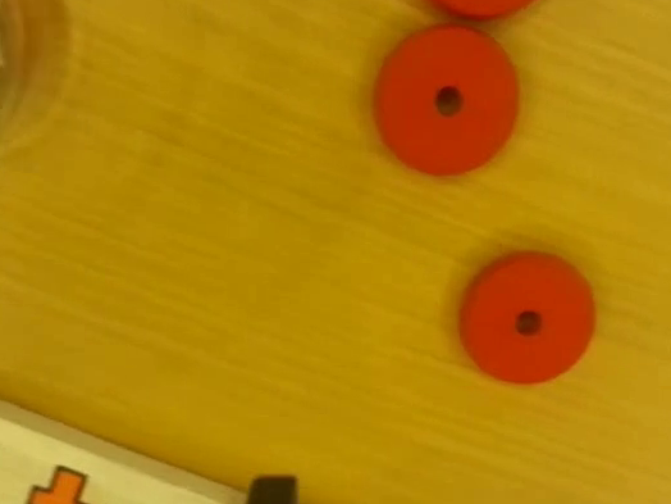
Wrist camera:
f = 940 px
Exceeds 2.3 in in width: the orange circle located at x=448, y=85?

No.

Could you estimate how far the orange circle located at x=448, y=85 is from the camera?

9.3 in.

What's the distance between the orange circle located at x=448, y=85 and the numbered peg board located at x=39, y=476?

6.2 in.

